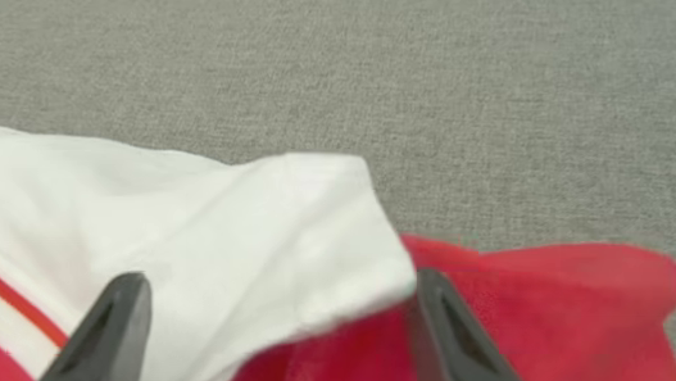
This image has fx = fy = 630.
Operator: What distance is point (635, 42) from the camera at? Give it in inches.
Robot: 10.0
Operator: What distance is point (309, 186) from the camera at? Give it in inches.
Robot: 5.2
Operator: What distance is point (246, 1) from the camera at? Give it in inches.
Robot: 11.9
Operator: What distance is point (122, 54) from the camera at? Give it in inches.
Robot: 10.8
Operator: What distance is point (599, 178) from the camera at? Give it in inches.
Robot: 8.1
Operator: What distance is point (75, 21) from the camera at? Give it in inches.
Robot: 11.9
